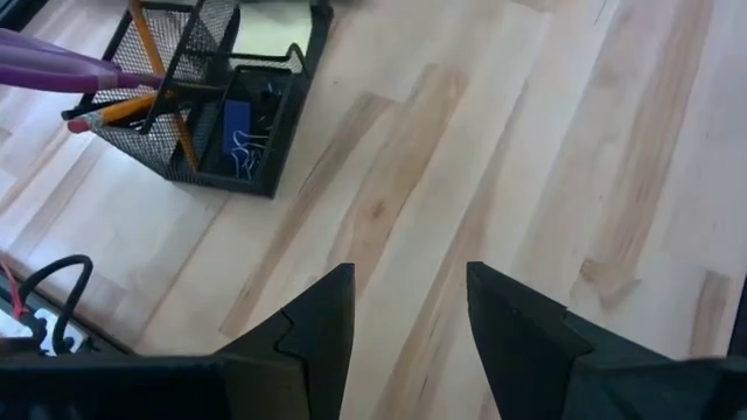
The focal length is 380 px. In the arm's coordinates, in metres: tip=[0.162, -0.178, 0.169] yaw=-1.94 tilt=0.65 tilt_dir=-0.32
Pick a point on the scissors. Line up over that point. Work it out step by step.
Scissors: at (40, 65)
Spot straight below the gripper: (401, 310)
Error right in the picture ≈ -0.200 m
Error up in the picture ≈ 0.125 m
Picture right, in the arm's axes = (cos(yaw), sin(yaw)) = (cos(-1.94), sin(-1.94)) = (-0.361, -0.933)
Picture up, in the arm's axes = (-sin(yaw), cos(yaw)) = (0.933, -0.361)
Move = error right × picture right + error up × picture up = -0.200 × (-0.361, -0.933) + 0.125 × (0.933, -0.361) = (0.189, 0.141) m
Goal = tip + move = (0.162, -0.178) + (0.189, 0.141) = (0.351, -0.037) m
Length of the move = √(0.189² + 0.141²) = 0.236 m
Lined up to begin with (within 0.02 m)? 0.236 ≥ 0.02, so no
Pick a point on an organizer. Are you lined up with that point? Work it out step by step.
Organizer: at (216, 77)
Spot straight below the gripper: (401, 310)
Error right in the picture ≈ -0.153 m
Error up in the picture ≈ 0.190 m
Picture right, in the arm's axes = (cos(yaw), sin(yaw)) = (cos(-1.94), sin(-1.94)) = (-0.361, -0.933)
Picture up, in the arm's axes = (-sin(yaw), cos(yaw)) = (0.933, -0.361)
Move = error right × picture right + error up × picture up = -0.153 × (-0.361, -0.933) + 0.190 × (0.933, -0.361) = (0.233, 0.074) m
Goal = tip + move = (0.162, -0.178) + (0.233, 0.074) = (0.395, -0.104) m
Length of the move = √(0.233² + 0.074²) = 0.244 m
Lined up (within 0.02 m)? 0.244 ≥ 0.02, so no
